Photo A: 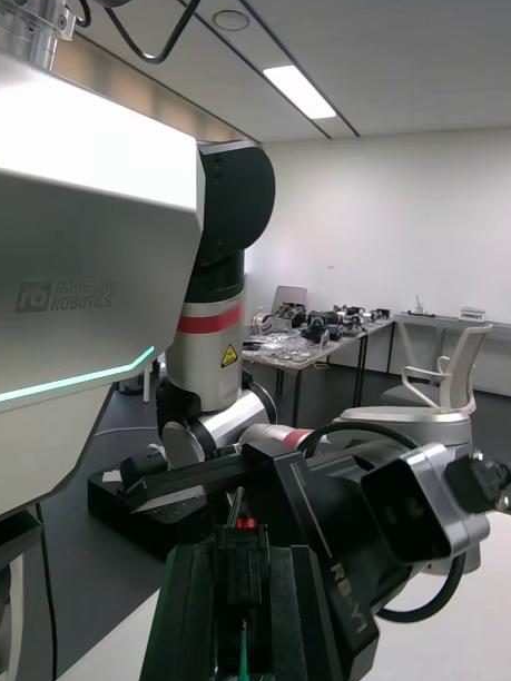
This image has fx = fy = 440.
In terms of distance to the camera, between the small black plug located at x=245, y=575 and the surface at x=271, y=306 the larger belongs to the surface at x=271, y=306.
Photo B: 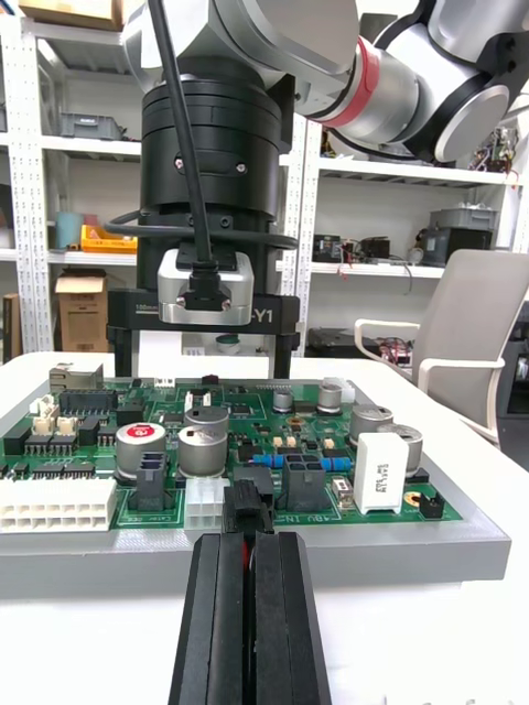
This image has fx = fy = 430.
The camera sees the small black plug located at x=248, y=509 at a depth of 0.4 feet.
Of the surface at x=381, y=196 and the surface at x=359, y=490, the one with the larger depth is the surface at x=381, y=196.
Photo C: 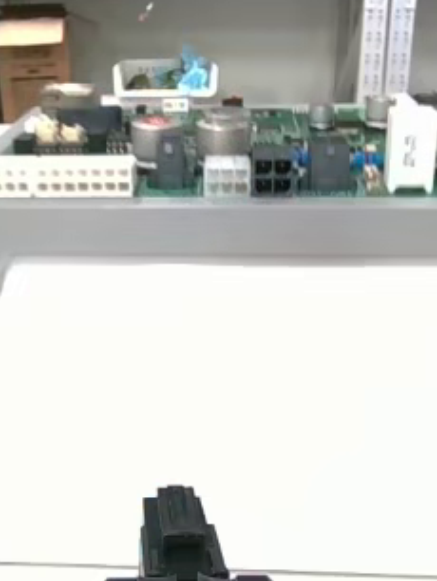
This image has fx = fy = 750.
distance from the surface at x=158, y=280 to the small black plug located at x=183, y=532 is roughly 0.4 feet
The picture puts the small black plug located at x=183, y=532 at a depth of 0.4 feet.
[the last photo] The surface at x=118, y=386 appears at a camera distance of 0.8 feet.
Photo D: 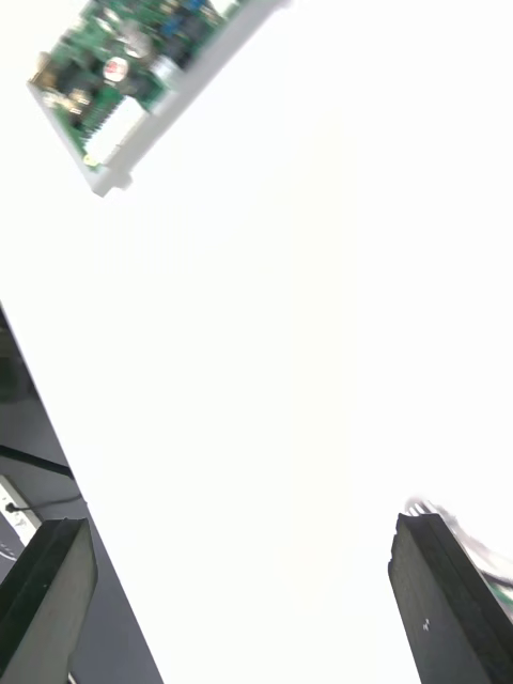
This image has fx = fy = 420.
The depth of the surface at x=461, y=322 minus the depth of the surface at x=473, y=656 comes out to 0.9 feet.
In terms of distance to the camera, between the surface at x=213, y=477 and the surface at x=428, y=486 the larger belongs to the surface at x=213, y=477.
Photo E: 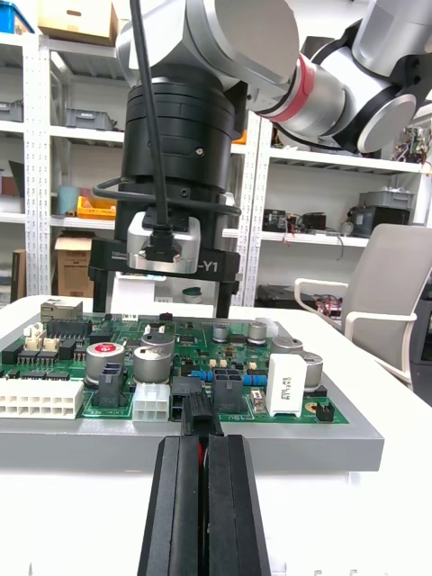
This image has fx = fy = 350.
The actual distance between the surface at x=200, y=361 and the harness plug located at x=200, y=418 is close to 0.3 feet.
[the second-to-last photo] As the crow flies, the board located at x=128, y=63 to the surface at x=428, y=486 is 1.3 feet.
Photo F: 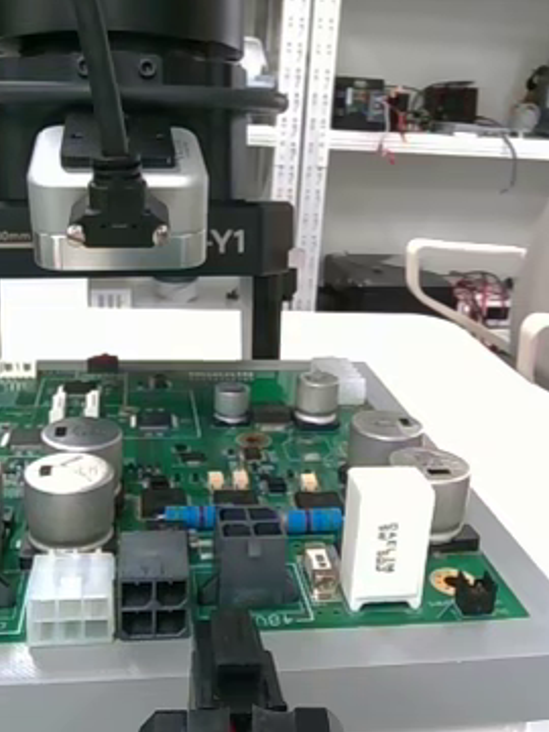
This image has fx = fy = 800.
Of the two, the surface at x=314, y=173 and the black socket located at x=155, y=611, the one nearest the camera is the black socket located at x=155, y=611.
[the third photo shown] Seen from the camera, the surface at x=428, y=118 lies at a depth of 0.7 feet.
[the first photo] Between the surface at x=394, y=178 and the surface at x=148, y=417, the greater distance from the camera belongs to the surface at x=394, y=178.
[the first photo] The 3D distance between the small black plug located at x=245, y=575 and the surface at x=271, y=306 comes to 18.1 feet.
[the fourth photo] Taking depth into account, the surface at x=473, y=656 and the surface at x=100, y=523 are 1.5 feet apart.
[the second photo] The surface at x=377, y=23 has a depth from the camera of 7.0 feet.
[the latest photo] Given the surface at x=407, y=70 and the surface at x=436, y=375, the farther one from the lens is the surface at x=407, y=70.
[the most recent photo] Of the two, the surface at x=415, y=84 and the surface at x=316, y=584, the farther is the surface at x=415, y=84.
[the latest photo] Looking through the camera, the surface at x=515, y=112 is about 9.4 feet away.
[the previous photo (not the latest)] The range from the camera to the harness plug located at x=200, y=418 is 0.4 feet.
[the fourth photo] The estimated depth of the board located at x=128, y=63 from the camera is 1.0 feet.
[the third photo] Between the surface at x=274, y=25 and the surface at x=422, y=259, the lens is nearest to the surface at x=422, y=259.
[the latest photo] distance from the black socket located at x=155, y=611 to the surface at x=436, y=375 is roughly 2.0 feet
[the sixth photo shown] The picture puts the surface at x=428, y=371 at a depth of 2.3 feet.
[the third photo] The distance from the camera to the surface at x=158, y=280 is 0.8 feet.
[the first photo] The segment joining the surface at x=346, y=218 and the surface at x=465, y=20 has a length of 7.9 feet.
